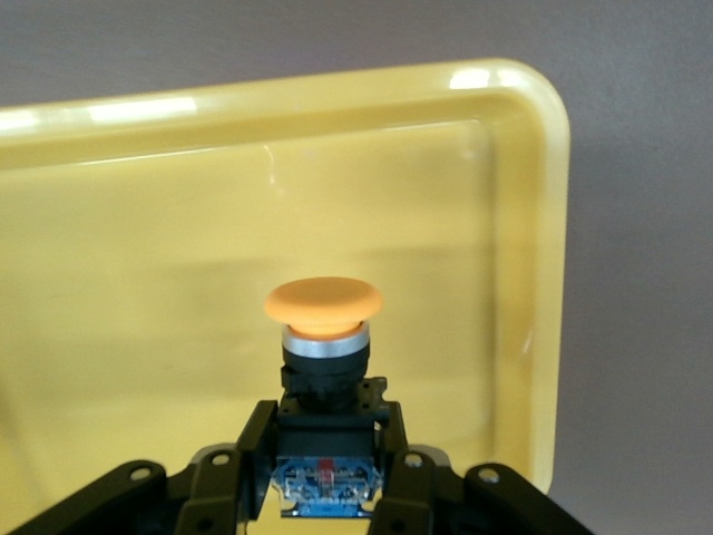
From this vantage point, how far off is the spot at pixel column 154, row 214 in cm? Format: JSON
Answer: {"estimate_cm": 21.4}
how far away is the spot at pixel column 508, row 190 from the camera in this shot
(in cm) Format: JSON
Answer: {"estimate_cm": 22.3}
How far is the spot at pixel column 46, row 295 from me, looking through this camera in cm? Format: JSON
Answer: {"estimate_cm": 22.1}
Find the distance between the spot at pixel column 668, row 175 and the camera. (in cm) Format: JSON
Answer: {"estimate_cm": 23.4}
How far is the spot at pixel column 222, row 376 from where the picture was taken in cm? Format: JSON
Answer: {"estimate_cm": 24.5}
